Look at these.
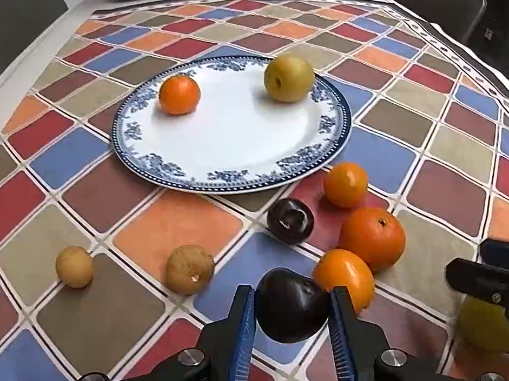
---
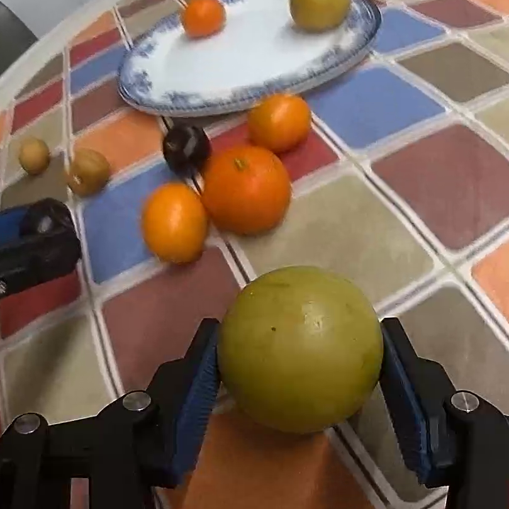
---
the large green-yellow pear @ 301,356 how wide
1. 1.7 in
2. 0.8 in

1

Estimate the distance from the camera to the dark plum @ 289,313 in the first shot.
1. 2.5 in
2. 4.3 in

2

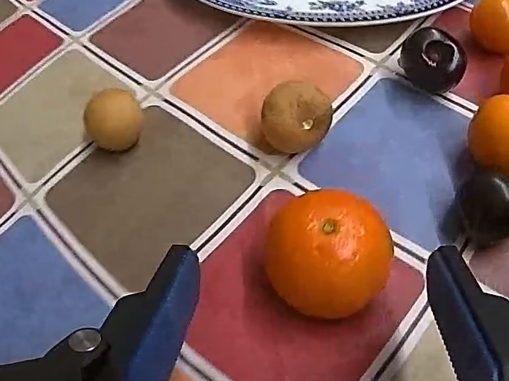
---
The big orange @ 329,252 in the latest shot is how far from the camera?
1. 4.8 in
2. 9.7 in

1

